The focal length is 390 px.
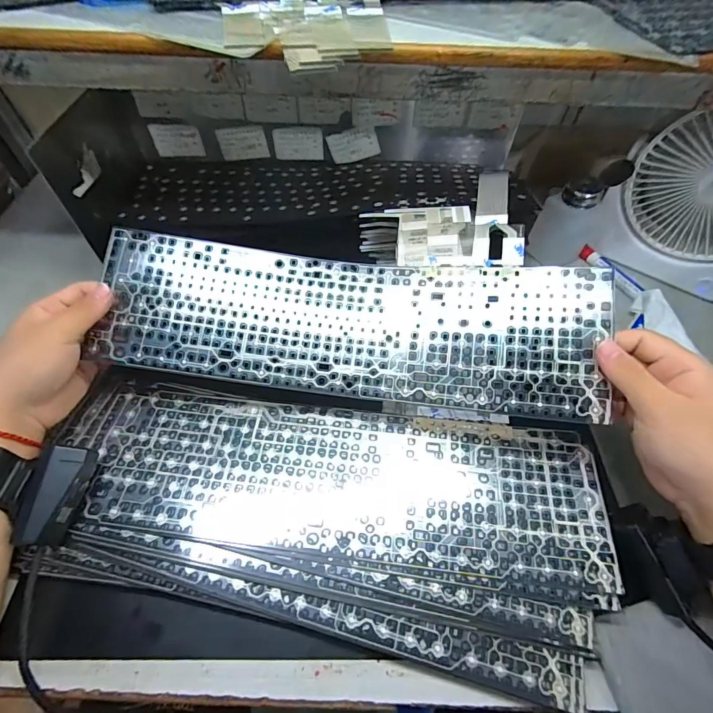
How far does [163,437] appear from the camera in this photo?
348 mm

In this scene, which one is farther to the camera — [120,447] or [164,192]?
[164,192]

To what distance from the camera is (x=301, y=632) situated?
28.0cm

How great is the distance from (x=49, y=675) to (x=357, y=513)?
234 millimetres

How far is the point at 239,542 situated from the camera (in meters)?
0.299

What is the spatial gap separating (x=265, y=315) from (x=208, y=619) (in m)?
0.238

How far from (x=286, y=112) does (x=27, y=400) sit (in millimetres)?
403

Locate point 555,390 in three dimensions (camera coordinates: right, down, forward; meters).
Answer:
(0.152, 0.026, 0.300)

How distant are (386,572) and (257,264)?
0.906 ft

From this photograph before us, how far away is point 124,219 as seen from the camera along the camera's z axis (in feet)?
1.437

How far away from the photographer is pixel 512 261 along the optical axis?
33.0 centimetres

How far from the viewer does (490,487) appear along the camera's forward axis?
0.322 metres

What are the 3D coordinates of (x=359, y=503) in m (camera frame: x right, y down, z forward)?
(0.003, 0.118, 0.317)

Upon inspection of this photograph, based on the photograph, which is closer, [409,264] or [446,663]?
[446,663]

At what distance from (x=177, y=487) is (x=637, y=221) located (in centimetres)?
58.5

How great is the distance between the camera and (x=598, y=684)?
270 mm

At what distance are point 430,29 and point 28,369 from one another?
0.399 m

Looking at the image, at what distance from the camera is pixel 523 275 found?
0.324 m

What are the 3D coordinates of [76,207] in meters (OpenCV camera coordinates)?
(-0.282, -0.150, 0.397)

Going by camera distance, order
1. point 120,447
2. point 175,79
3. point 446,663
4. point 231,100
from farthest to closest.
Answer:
1. point 231,100
2. point 120,447
3. point 175,79
4. point 446,663

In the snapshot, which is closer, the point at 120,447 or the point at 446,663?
the point at 446,663

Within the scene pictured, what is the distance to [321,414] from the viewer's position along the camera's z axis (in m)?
0.359

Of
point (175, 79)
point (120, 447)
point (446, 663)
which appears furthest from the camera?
point (120, 447)
